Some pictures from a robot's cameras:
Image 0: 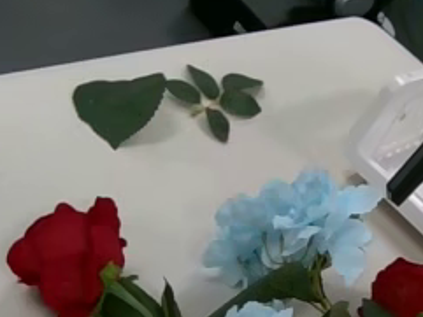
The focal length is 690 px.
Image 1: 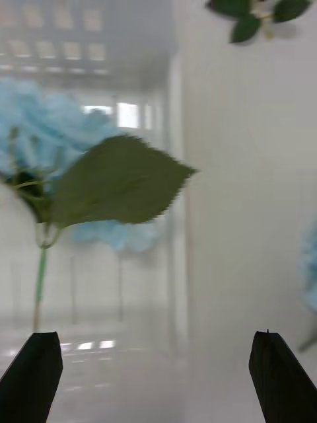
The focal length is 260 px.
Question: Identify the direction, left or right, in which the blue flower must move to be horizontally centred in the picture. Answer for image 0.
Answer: Left.

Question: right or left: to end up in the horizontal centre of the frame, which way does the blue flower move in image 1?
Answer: Right.

